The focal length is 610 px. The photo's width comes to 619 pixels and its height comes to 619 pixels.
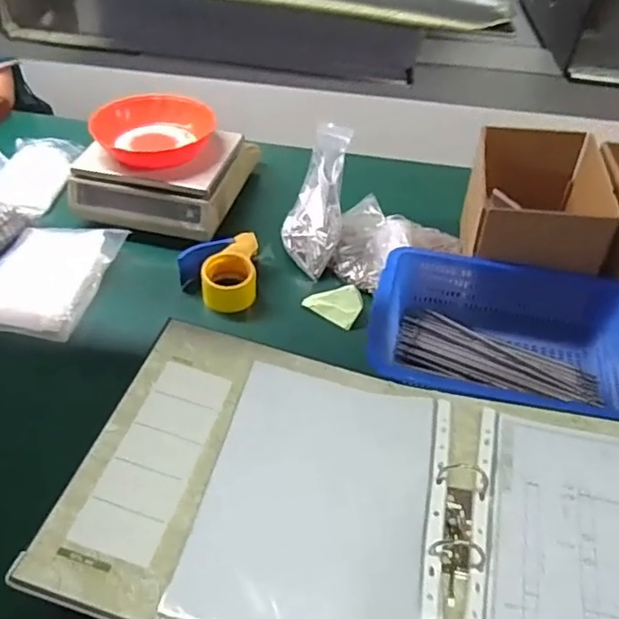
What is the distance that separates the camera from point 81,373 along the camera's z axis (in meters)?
0.96

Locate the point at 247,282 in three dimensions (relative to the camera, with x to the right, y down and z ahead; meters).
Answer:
(-0.097, -0.041, 0.939)

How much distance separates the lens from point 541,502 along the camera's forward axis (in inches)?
23.44

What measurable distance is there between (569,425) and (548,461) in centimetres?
6.2

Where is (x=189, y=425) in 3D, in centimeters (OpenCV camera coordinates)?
(-12.9, 12.5, 64.1)

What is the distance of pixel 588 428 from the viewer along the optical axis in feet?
2.16

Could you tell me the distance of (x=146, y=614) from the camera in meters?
0.49

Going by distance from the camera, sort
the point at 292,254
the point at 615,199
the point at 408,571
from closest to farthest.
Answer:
the point at 408,571 < the point at 615,199 < the point at 292,254

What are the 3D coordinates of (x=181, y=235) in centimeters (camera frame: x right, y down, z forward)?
(-21.8, -12.5, 102.2)

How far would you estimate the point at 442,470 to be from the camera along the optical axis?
61.2 cm

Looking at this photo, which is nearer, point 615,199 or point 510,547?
point 510,547

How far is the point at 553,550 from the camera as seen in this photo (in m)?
0.56

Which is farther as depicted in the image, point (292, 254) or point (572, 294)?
point (292, 254)

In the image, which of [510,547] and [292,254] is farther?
[292,254]

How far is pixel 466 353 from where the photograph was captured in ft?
2.83

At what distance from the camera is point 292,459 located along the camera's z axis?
2.021 ft

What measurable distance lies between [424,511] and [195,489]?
22.0 cm

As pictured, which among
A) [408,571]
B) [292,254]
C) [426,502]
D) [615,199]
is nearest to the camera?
[408,571]

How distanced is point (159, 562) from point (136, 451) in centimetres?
12.0

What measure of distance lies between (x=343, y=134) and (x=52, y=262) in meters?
0.49

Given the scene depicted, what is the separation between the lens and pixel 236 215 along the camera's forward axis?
1.18 metres

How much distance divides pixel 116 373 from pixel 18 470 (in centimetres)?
22.7

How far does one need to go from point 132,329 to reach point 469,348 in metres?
0.53
